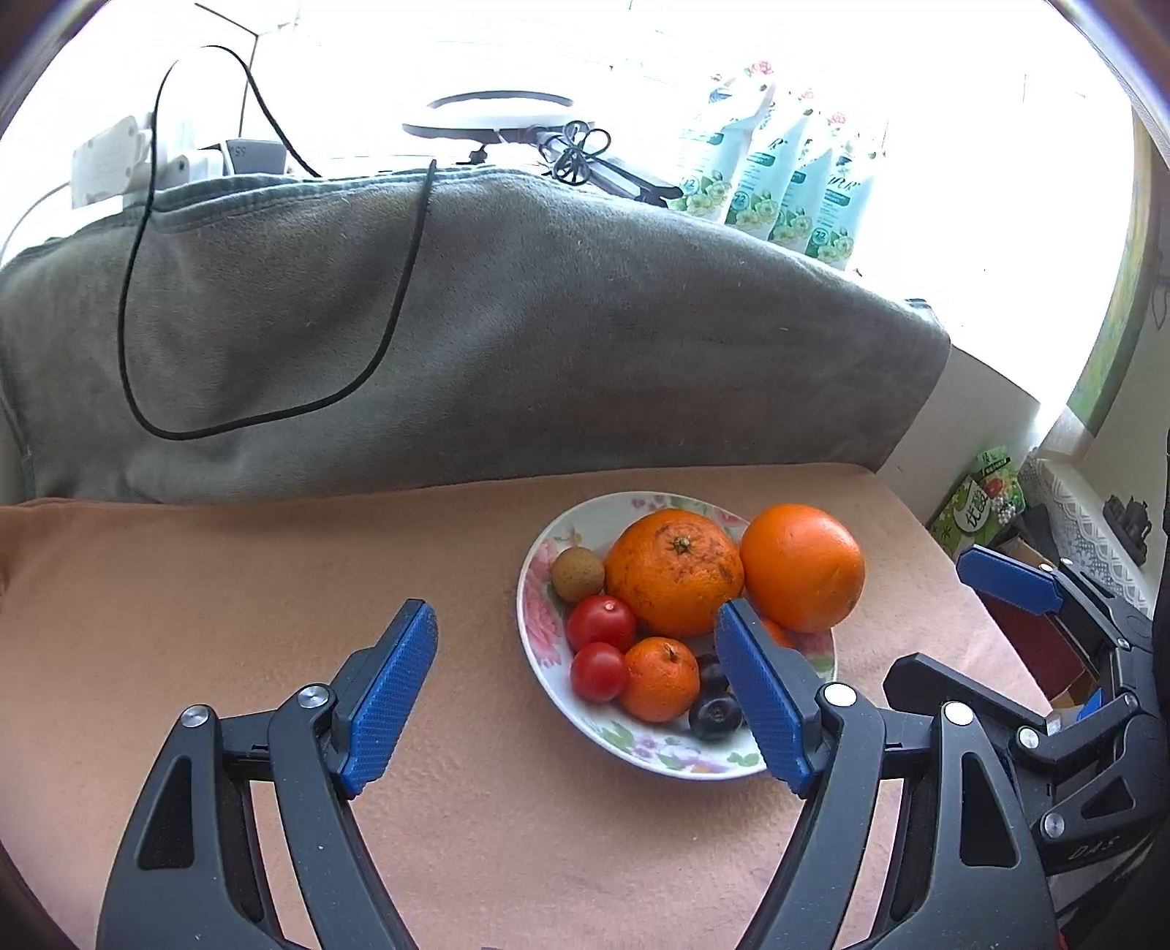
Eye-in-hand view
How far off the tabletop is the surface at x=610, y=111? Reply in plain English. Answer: Its height is 274 mm.
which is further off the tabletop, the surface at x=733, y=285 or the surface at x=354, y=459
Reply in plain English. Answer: The surface at x=733, y=285 is higher.
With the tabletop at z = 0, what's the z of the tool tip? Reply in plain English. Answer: I'd estimate 94 mm.
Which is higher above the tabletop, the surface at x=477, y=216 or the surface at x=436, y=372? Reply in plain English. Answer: It's the surface at x=477, y=216.
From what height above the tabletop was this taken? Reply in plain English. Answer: The camera is at 205 mm.
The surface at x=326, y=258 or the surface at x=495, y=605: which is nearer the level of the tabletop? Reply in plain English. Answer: It's the surface at x=495, y=605.
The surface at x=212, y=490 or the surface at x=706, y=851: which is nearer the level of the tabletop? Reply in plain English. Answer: The surface at x=706, y=851 is lower.
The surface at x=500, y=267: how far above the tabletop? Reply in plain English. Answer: Its height is 145 mm.
